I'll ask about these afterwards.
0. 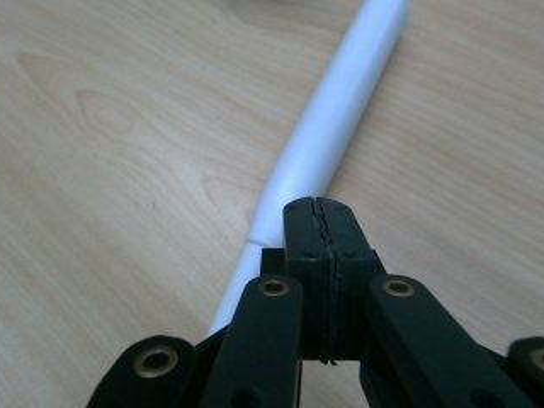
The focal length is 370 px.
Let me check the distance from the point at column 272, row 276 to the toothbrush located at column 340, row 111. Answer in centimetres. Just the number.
10.8
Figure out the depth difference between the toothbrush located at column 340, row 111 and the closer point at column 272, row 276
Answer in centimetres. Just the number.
8.8
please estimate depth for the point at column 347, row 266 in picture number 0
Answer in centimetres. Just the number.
7.6
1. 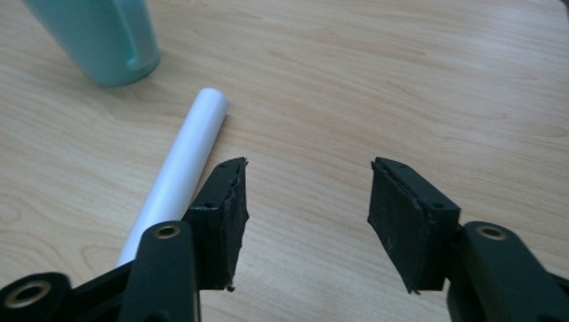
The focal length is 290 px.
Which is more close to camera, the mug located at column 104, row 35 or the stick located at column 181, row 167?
stick
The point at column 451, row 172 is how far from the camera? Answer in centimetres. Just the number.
20.4
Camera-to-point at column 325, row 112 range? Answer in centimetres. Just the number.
23.9
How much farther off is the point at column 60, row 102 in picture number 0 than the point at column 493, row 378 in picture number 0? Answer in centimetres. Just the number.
15.9
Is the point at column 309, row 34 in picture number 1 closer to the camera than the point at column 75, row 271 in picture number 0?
No
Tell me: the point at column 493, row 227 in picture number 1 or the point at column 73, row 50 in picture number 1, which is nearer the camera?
point at column 493, row 227 in picture number 1
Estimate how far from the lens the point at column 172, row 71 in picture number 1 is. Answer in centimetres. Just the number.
27.0
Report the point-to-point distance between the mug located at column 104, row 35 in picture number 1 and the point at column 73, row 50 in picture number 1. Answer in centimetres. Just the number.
3.2
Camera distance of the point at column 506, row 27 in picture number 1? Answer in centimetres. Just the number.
31.5
